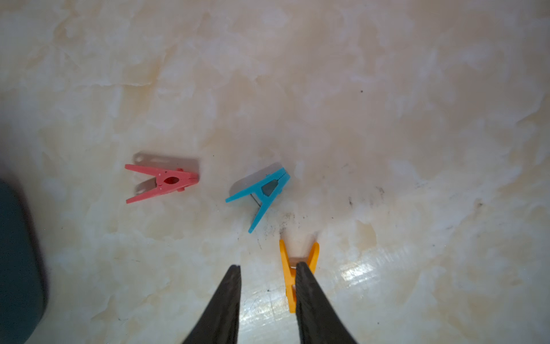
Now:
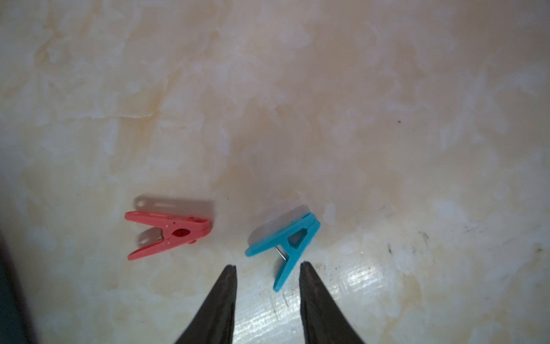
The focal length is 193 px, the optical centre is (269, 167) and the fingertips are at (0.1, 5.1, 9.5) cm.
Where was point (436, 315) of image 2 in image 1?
[389, 259]
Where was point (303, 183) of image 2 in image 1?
[277, 143]
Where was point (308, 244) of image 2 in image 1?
[278, 193]
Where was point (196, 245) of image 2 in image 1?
[184, 194]
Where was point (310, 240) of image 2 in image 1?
[281, 190]
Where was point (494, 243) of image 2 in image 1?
[441, 197]
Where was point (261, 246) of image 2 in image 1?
[238, 194]
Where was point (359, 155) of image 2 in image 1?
[327, 119]
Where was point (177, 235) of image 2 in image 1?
[168, 182]
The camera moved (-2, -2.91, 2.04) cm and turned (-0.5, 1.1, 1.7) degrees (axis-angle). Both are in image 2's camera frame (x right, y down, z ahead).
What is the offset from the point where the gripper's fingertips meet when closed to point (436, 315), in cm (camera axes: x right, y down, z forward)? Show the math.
In image 1: (389, 259)
Lens distortion: small
Corrected for the turn = (389, 259) rotated by (0.5, -1.1, -1.7) degrees = (386, 252)
Shift in y = 252 − 315 = -63 px
Pixels from centre = 252 − 167 = 85 px
Depth = (focal length × move down − pixels from centre × move ahead) / shift = (193 × (-2.91) − 85 × 2.04) / (-63) = (-561.63 − 173.4) / (-63) = -735.03 / (-63) = 11.7 cm
Right of the camera ≈ 10.2 cm
Down from the camera ≈ 8.4 cm
Offset = (right, down, depth) − fingertips = (10.2, 8.4, 11.7) − (0.1, 5.1, 9.5) = (10.1, 3.3, 2.2) cm
Is that point where the fingertips would close? no
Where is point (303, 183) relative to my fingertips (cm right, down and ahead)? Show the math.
In image 1: (277, 143)
Lens distortion: small, but non-square pixels can throw off triangulation
Estimated depth ≈ 13.2 cm
Right of the camera = (x − centre x) × depth / focal length = (303 − 269) × 13.2 / 193 = 2.3 cm
Down from the camera = (y − centre y) × depth / focal length = (183 − 167) × 13.2 / 193 = 1.1 cm
Offset = (right, down, depth) − fingertips = (2.3, 1.1, 13.2) − (0.1, 5.1, 9.5) = (2.2, -4.0, 3.7) cm
Is that point where the fingertips would close? no
